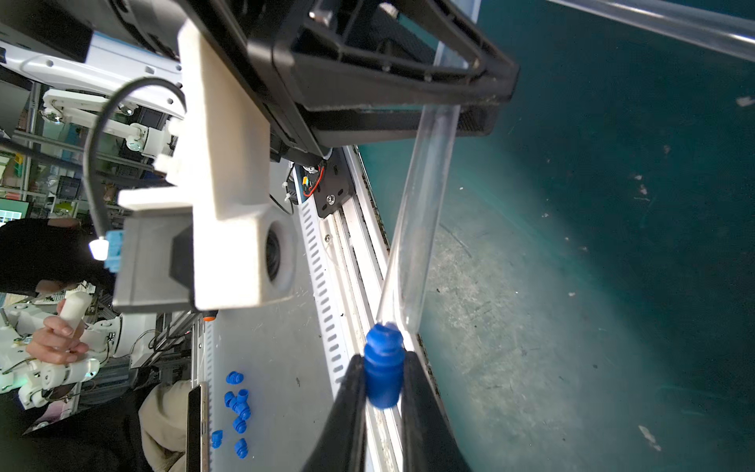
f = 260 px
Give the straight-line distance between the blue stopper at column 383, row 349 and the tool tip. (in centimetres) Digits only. 1.8
